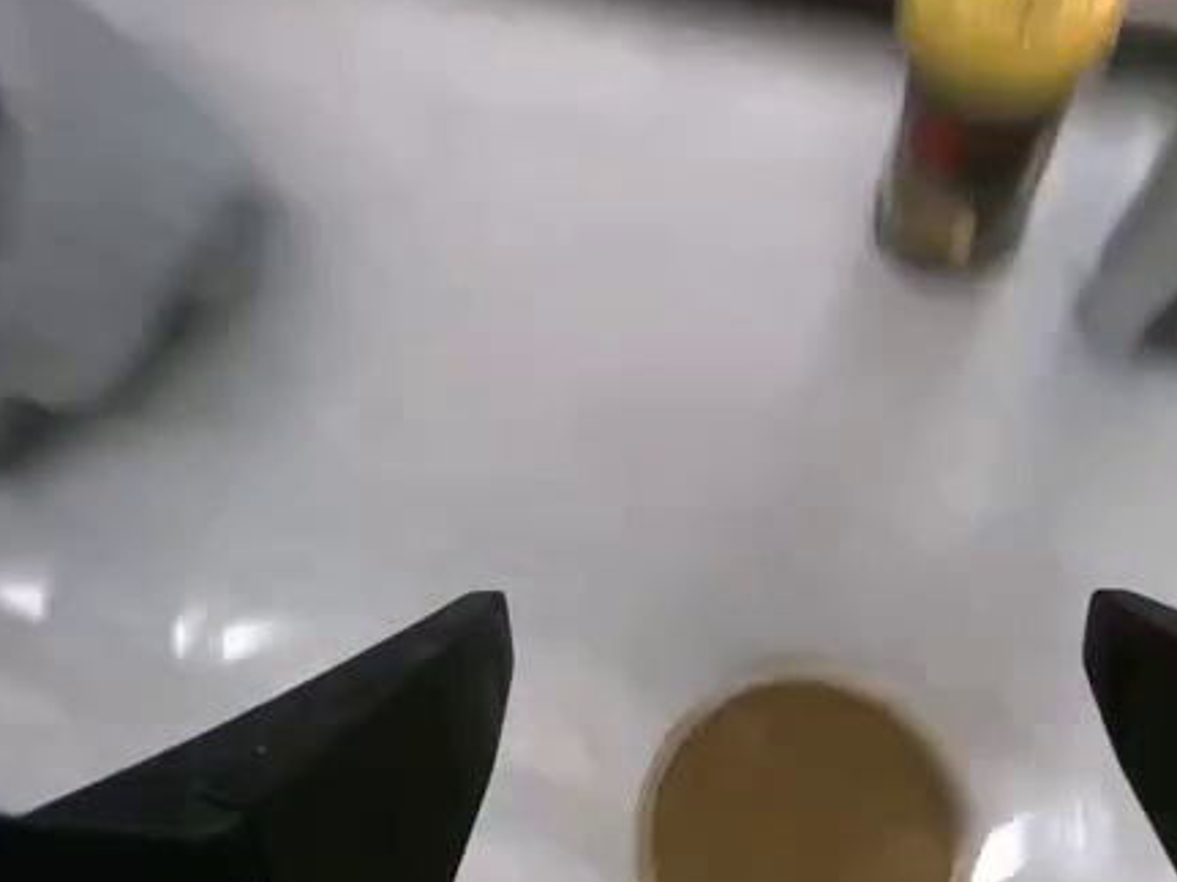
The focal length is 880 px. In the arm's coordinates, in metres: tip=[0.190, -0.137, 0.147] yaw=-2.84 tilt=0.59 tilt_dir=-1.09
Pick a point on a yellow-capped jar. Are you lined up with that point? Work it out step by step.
Yellow-capped jar: at (995, 107)
Spot straight below the gripper: (825, 655)
Error right in the picture: about 0.042 m
Error up in the picture: about 0.120 m
Picture right, in the arm's axes = (cos(yaw), sin(yaw)) = (cos(-2.84), sin(-2.84)) = (-0.955, -0.297)
Picture up, in the arm's axes = (-sin(yaw), cos(yaw)) = (0.297, -0.955)
Move = error right * picture right + error up * picture up = 0.042 * (-0.955, -0.297) + 0.120 * (0.297, -0.955) = (-0.004, -0.127) m
Target = tip + move = (0.190, -0.137) + (-0.004, -0.127) = (0.186, -0.264) m
Distance to move = sqrt((-0.004)^2 + (-0.127)^2) = 0.127 m
Lined up (within 0.02 m)? 0.127 >= 0.02, so no
